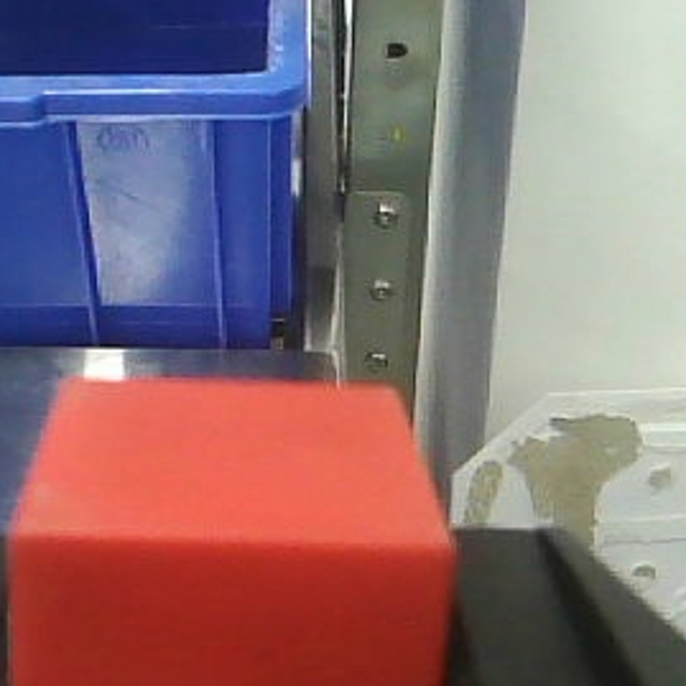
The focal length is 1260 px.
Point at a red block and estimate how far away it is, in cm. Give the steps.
Location: (235, 554)
Endpoints: (11, 634), (444, 648)
Size in pixels = √((444 − 11)² + (648 − 634)²) = 433 px
Actual size ≈ 3.2 cm
Depth = focal length × actual size / size in pixels = 1260 × 3.2 / 433 = 9.3 cm
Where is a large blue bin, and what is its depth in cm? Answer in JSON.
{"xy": [82, 177], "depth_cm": 57.3}
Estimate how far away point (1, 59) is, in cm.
96.0
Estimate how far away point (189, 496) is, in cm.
9.2
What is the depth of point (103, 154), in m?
0.565
